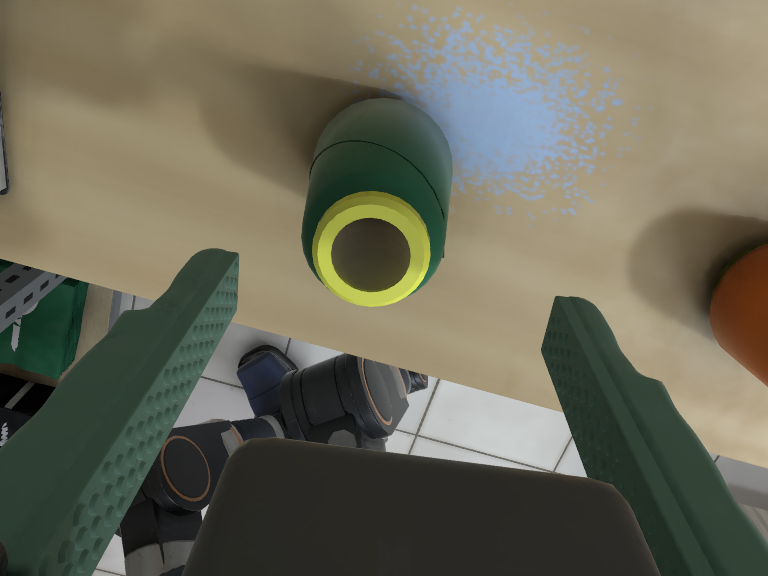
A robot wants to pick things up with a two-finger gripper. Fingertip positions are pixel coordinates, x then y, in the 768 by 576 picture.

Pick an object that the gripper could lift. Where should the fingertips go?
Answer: [[279, 187], [478, 225]]

